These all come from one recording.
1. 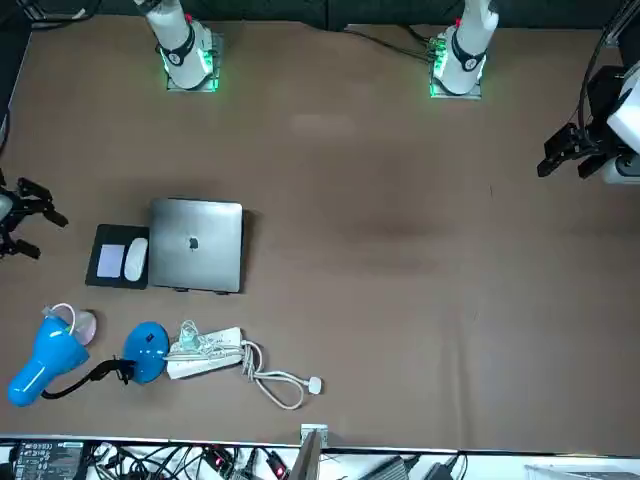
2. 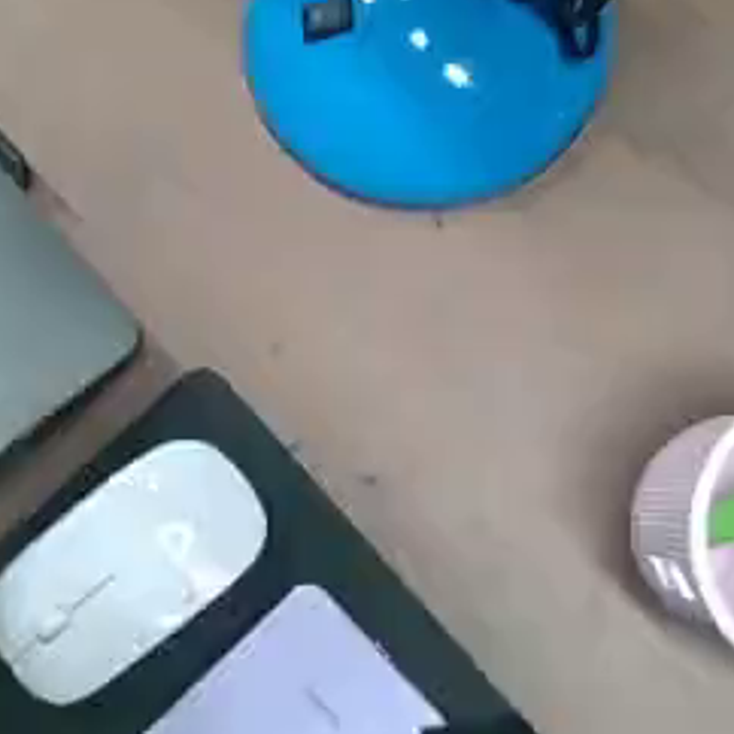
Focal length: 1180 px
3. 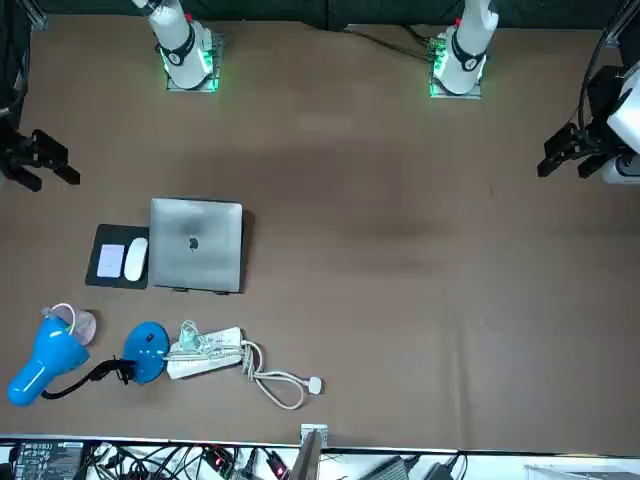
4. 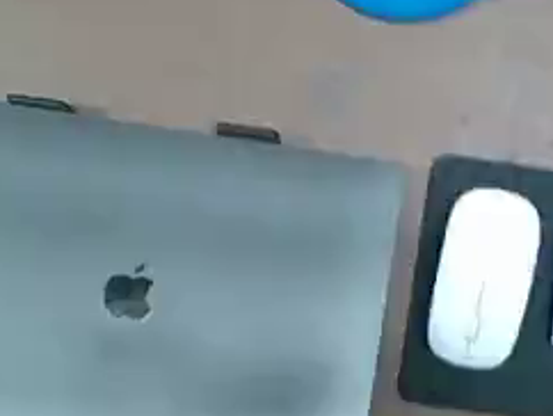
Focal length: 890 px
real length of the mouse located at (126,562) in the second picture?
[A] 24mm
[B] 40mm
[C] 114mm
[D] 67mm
[C]
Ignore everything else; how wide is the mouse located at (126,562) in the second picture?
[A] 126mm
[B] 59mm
[B]
